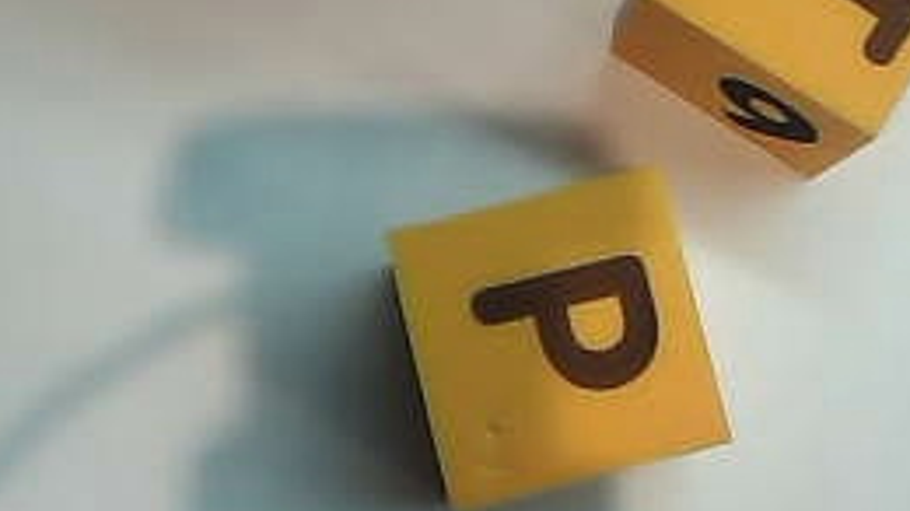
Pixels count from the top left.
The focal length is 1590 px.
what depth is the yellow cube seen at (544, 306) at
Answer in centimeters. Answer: ~27.7 centimeters.
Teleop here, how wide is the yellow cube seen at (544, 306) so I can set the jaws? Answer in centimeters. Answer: ~4.9 centimeters.
